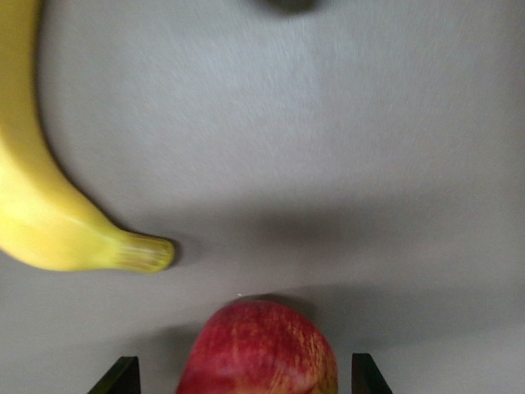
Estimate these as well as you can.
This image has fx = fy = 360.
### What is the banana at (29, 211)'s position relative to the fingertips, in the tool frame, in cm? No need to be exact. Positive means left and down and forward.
+9, -7, -1

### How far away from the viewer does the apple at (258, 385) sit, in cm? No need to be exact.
13

